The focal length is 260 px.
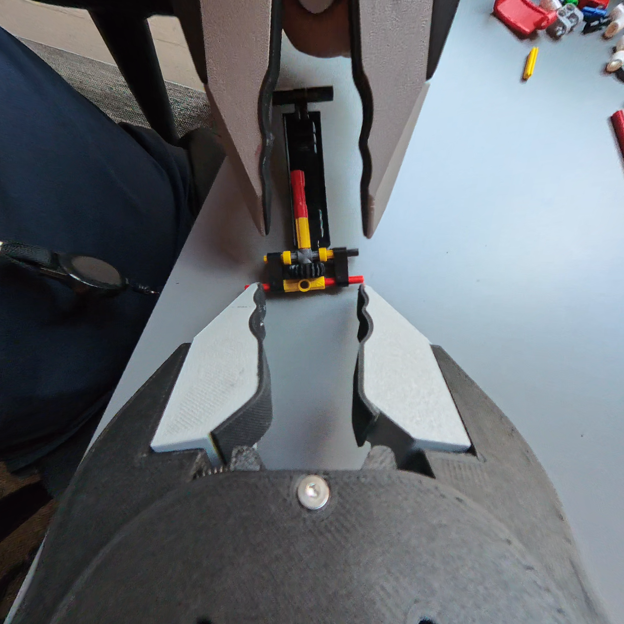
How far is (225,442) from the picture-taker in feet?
0.21

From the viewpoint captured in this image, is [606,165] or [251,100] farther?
[606,165]

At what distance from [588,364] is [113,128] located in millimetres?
374

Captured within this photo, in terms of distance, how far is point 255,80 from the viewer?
0.327 feet

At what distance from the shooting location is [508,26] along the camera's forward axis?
7.61 inches

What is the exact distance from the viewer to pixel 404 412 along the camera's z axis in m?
0.07

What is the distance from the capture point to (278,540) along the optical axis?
44mm

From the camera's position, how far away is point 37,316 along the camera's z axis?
149 mm

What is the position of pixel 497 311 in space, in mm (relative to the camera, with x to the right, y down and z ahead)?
(113, 0, 160)

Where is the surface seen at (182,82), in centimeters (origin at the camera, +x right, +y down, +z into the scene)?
(-50.8, -90.0, 102.8)

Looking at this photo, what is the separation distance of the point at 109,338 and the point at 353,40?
217mm

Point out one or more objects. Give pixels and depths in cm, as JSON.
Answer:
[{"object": "loose yellow pin", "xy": [530, 62], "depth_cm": 18.3}, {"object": "red axle", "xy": [353, 279], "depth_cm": 15.5}]

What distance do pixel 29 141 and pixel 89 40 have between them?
1586mm

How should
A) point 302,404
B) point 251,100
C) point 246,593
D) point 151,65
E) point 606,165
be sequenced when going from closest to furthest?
point 246,593
point 251,100
point 302,404
point 606,165
point 151,65

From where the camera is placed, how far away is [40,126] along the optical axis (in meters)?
0.16

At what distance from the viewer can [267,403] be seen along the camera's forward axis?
7.8 centimetres

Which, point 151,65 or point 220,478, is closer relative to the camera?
point 220,478

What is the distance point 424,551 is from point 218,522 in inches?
1.37
